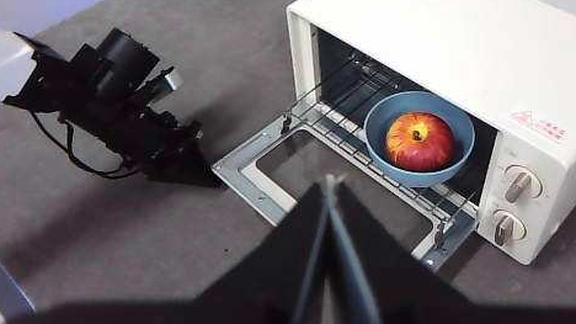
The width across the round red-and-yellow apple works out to seven centimetres.
